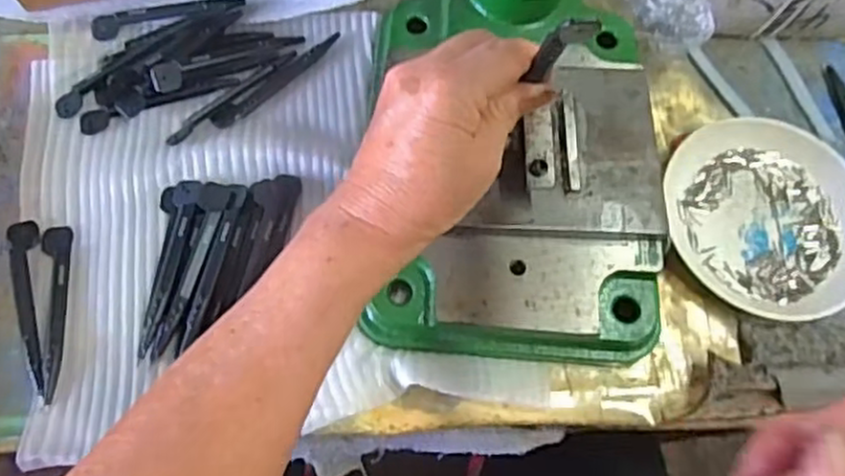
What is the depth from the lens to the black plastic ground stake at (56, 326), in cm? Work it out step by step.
Opposite edges: (51, 227), (51, 402)
Actual span across the line of sight ≈ 9.6 cm
Apparent span = 402 − 227 = 175 px
Focal length ≈ 720 px
Depth = focal length × actual span ÷ apparent span = 720 × 9.6 ÷ 175 = 39.5 cm
